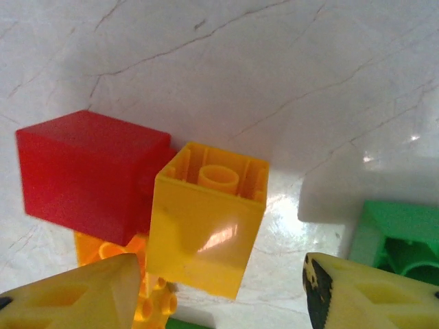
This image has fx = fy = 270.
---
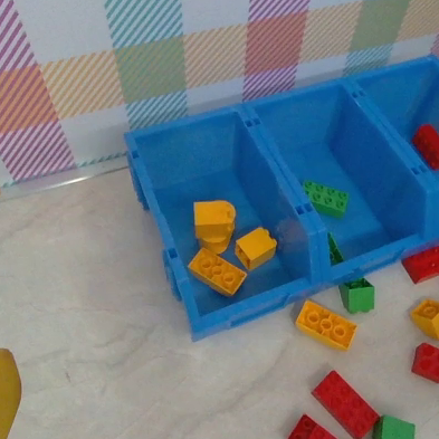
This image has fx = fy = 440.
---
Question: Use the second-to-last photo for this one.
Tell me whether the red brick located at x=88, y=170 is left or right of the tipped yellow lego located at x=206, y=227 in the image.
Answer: Left

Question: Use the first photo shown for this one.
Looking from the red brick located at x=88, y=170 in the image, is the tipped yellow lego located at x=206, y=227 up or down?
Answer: Down

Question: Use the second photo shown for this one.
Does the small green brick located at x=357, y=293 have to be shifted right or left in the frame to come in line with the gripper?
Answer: Left

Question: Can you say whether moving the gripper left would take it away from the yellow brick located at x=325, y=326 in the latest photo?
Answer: Yes

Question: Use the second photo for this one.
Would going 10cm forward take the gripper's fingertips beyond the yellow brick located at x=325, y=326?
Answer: No

